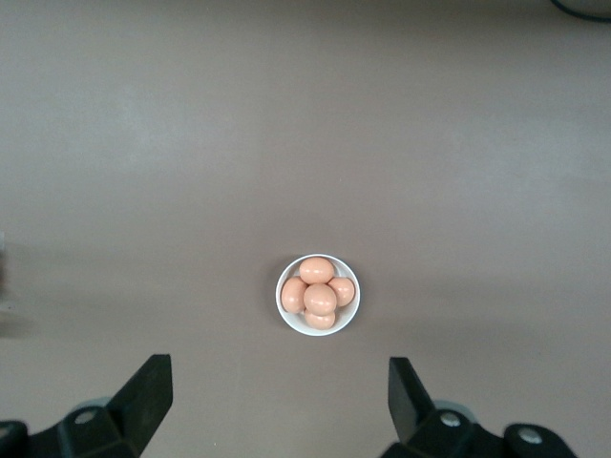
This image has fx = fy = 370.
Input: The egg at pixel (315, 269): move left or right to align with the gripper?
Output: left
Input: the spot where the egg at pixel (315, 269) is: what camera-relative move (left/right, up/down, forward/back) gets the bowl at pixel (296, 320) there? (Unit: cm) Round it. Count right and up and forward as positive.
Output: (+3, +8, -2)
